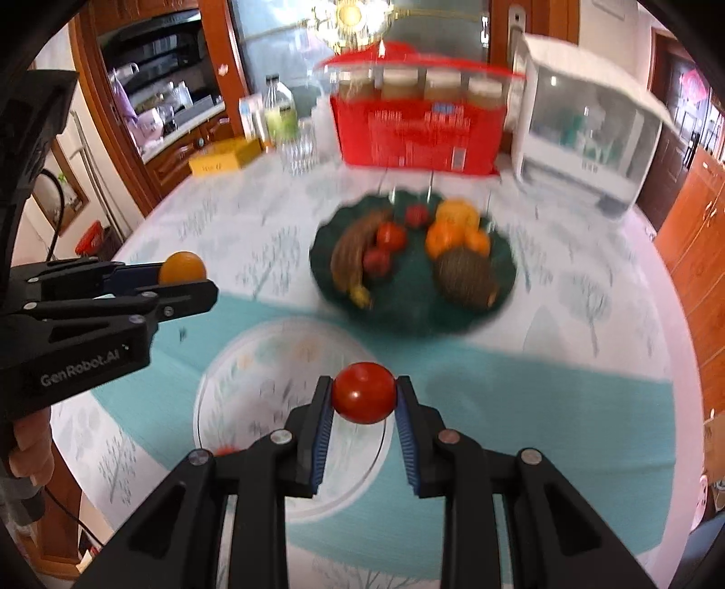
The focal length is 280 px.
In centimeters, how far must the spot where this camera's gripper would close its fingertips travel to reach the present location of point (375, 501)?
13.3

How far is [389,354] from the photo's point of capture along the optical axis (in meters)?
0.261

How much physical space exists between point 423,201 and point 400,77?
0.207m

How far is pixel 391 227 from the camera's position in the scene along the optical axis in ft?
1.018

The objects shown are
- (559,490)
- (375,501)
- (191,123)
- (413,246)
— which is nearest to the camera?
(559,490)

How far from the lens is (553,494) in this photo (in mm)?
50

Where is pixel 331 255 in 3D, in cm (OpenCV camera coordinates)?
(-3.6, -6.3, 30.4)

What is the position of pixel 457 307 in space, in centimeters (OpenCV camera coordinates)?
(9.3, -0.4, 26.3)

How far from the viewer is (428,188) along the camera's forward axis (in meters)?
0.415

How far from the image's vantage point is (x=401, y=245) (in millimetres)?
310

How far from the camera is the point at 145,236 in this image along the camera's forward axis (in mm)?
442

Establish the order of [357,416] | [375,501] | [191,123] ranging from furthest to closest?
1. [191,123]
2. [375,501]
3. [357,416]

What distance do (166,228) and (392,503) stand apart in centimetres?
59.1

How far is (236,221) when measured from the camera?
410mm

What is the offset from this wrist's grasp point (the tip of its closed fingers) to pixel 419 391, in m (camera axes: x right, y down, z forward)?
(0.049, 0.035, 0.110)

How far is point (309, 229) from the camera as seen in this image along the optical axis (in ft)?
1.232

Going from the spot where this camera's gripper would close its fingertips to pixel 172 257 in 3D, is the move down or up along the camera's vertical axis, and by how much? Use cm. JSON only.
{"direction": "up", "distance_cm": 6.8}

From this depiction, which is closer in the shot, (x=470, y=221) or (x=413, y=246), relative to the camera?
(x=470, y=221)

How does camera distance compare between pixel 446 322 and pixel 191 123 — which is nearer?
pixel 446 322

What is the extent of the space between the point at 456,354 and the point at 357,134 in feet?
1.251

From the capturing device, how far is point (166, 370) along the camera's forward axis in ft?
0.875

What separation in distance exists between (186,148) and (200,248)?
1332 millimetres

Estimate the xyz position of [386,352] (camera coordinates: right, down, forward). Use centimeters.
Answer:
(2.2, 3.9, 26.3)

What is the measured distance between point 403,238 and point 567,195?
35.2 cm

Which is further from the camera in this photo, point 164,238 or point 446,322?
point 164,238

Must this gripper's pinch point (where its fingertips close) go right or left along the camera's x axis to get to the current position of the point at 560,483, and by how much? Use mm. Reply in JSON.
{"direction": "right", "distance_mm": 53}

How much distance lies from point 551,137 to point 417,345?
0.444 meters
